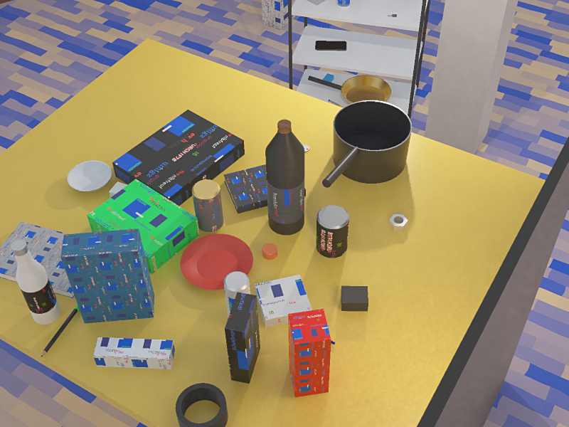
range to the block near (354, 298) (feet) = 5.4
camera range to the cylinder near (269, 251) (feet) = 5.8
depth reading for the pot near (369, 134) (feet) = 6.8
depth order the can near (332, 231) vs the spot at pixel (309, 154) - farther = spot at pixel (309, 154)
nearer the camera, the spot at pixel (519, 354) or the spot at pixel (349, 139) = spot at pixel (349, 139)
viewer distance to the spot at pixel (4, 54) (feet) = 13.0
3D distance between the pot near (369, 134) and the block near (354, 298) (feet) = 1.9
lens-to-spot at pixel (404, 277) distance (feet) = 5.6
